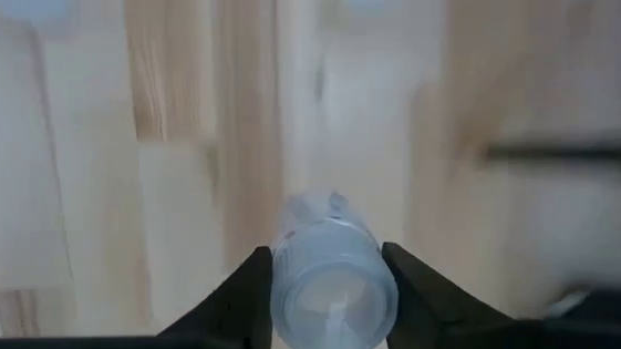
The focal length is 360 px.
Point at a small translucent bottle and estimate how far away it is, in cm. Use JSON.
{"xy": [335, 289], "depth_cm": 8.3}
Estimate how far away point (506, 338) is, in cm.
5.0
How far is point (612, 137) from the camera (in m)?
0.23
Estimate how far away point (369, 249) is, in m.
0.09
